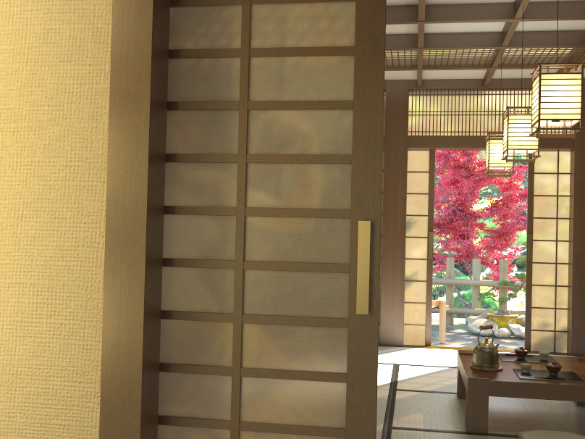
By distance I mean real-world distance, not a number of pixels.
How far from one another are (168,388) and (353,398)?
64 cm

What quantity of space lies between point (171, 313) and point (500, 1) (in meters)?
3.81

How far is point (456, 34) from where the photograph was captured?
5597 millimetres

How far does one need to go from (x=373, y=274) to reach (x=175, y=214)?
2.33ft

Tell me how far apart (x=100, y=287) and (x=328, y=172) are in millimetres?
841

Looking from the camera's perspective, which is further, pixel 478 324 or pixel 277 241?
pixel 478 324

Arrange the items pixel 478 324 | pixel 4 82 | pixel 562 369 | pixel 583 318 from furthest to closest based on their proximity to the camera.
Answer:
pixel 478 324 > pixel 583 318 > pixel 562 369 > pixel 4 82

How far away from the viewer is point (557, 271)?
7009 mm

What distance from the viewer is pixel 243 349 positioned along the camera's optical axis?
2175 mm

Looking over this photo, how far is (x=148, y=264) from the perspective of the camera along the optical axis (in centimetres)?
208

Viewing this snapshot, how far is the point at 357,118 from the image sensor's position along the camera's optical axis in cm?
211

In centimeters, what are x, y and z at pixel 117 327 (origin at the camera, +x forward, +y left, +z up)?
(207, 56, -34)

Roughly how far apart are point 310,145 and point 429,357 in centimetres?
484

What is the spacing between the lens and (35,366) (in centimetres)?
217

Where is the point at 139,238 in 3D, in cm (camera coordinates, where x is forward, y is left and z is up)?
(206, 49, -6)

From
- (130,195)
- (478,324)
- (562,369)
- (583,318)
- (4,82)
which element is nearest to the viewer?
(130,195)

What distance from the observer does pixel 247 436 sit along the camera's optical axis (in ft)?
7.10

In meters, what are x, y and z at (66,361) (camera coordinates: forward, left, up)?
(2.15, 0.74, -0.47)

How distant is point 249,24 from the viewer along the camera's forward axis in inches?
86.3

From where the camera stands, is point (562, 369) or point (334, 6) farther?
point (562, 369)

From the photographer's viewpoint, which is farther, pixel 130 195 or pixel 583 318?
pixel 583 318

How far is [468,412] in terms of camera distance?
402 centimetres

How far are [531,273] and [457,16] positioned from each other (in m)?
3.36
